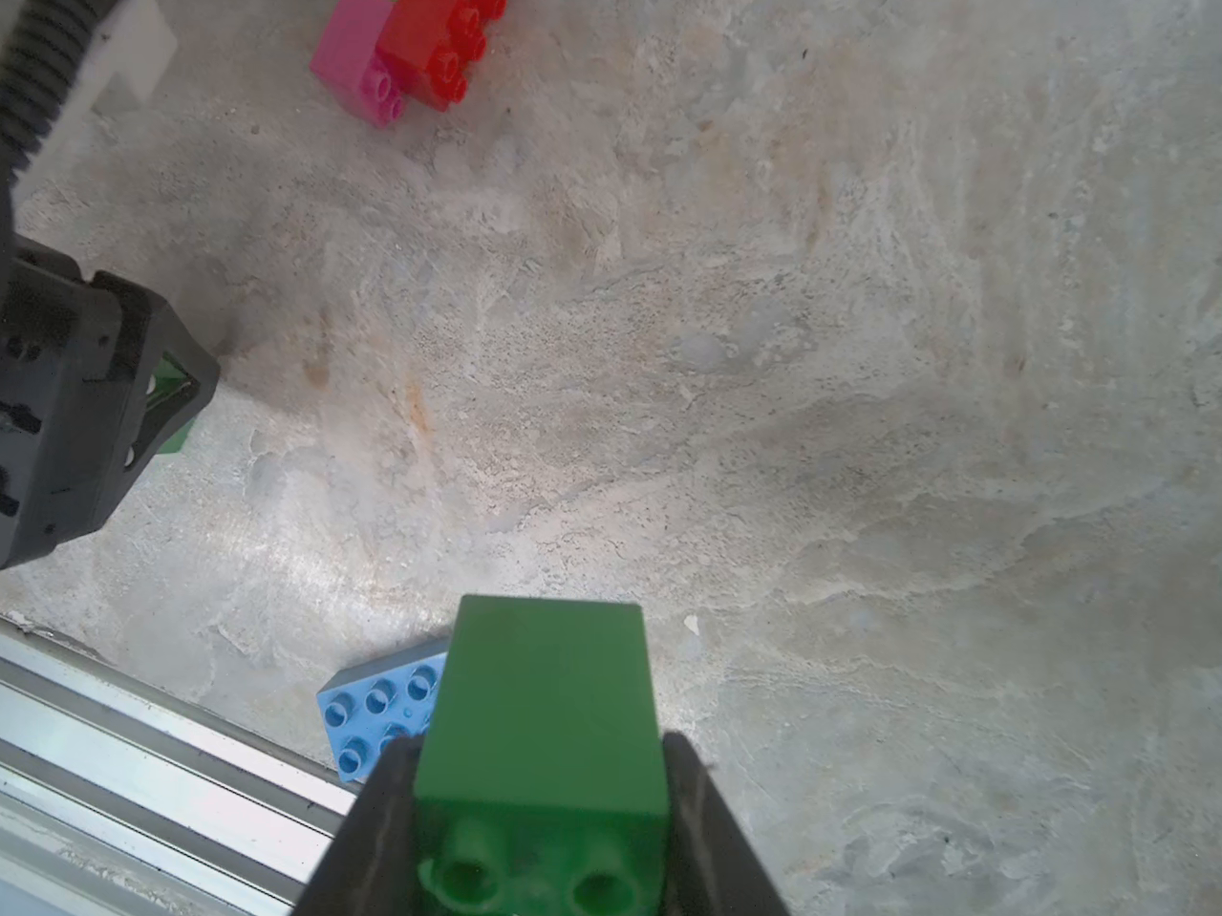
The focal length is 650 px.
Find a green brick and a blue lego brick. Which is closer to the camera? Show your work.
Green brick: pixel (537, 784), depth ≈ 7.7 cm
Blue lego brick: pixel (378, 697), depth ≈ 23.6 cm
Compare the depths: 7.7 < 23.6
Closer: green brick
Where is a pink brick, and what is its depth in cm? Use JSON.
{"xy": [346, 64], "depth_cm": 22.6}
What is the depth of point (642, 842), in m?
0.076
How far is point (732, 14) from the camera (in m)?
0.242
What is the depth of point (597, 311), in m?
0.246
